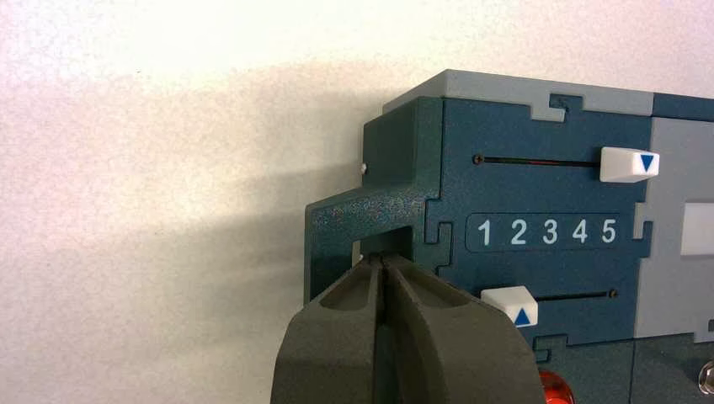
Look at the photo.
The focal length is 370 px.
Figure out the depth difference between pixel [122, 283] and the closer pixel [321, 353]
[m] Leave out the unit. 0.093
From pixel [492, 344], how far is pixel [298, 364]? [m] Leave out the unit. 0.038
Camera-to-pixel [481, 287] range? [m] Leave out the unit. 0.134
